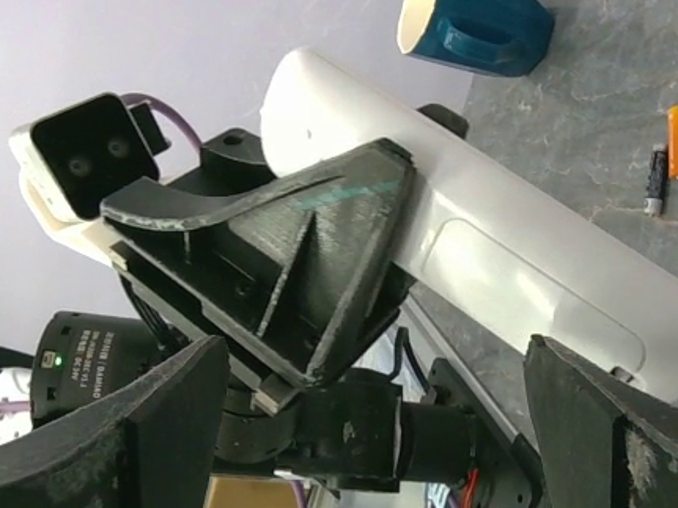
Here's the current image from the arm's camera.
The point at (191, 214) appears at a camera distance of 8.0 inches.
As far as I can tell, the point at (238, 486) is 31.4 inches from the camera.
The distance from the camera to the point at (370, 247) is 6.6 inches.
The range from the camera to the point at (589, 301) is 5.8 inches.
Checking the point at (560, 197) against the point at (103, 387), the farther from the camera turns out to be the point at (560, 197).
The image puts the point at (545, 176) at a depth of 18.7 inches.
